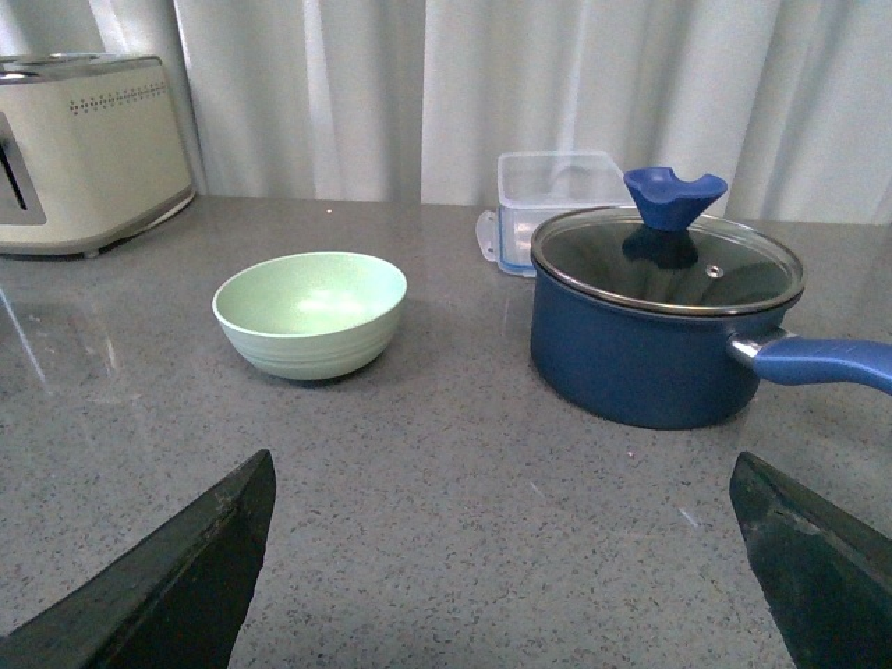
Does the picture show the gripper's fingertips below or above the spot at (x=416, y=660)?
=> above
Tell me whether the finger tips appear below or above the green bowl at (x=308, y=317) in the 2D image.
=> below
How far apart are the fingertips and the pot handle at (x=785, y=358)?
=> 241 millimetres
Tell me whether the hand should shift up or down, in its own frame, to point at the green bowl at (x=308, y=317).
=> down
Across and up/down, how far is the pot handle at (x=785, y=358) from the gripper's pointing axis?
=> 162 millimetres to the right; 77 millimetres down
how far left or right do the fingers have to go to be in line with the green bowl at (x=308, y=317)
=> 119 millimetres to the left
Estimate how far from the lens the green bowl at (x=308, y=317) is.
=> 442 millimetres
